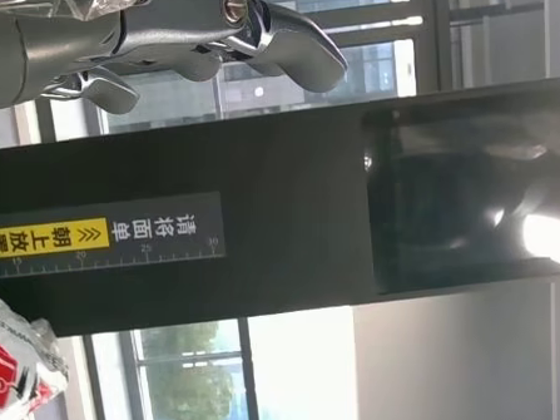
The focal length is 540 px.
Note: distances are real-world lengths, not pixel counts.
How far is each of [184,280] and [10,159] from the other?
0.156 meters

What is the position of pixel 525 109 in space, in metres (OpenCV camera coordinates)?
(0.168, -0.070, 0.401)

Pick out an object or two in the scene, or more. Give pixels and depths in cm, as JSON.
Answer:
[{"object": "scanner column", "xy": [320, 204], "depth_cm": 39.6}]

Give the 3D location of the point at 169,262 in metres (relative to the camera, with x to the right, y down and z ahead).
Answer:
(-0.082, 0.039, 0.394)

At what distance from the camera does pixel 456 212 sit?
1.334 feet

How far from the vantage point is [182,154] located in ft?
1.252

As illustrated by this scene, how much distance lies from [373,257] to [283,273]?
0.066 m

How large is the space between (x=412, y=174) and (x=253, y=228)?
11.9 centimetres

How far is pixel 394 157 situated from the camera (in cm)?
39.6

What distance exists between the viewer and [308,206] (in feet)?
1.298

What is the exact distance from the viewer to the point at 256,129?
0.383 m

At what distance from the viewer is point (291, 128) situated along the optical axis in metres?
0.385

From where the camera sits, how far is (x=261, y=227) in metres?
0.395

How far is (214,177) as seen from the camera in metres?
0.386

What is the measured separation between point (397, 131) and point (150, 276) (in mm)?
206
